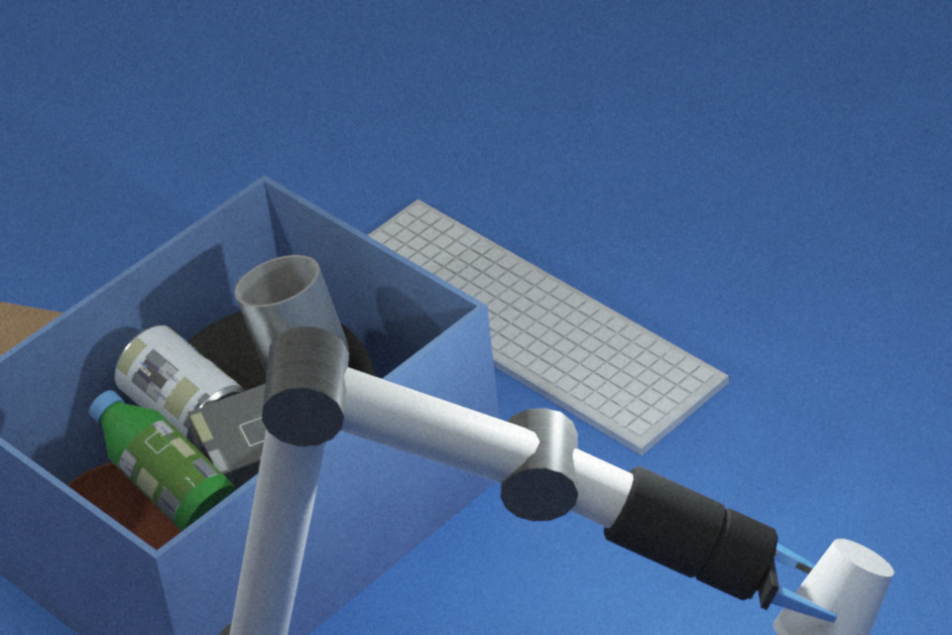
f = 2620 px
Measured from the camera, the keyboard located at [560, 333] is 264cm away.
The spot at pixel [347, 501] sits 235cm from the camera.
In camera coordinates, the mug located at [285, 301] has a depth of 237cm.
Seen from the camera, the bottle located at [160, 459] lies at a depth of 227cm.
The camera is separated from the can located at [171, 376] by 240cm.
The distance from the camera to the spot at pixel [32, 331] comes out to 260cm.
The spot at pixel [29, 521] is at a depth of 234cm.
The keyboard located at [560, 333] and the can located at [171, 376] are 44cm apart.
